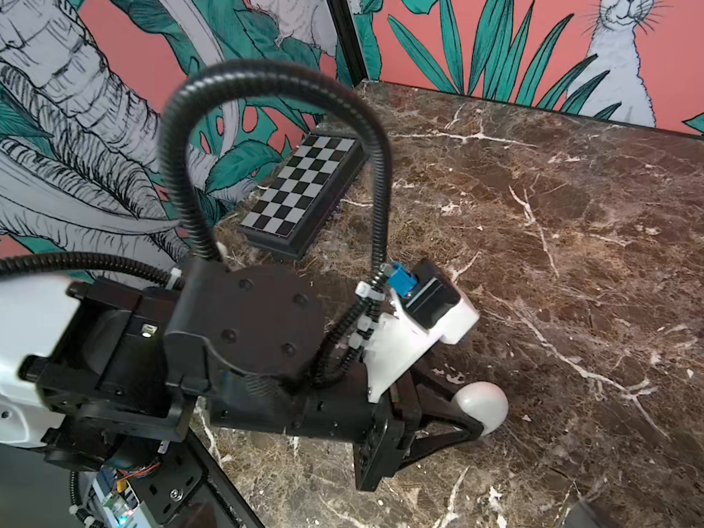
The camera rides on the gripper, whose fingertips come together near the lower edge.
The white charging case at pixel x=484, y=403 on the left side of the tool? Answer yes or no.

No.

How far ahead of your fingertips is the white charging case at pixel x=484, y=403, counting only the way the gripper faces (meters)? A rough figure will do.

0.17 meters.

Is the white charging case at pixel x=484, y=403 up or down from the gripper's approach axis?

Down.

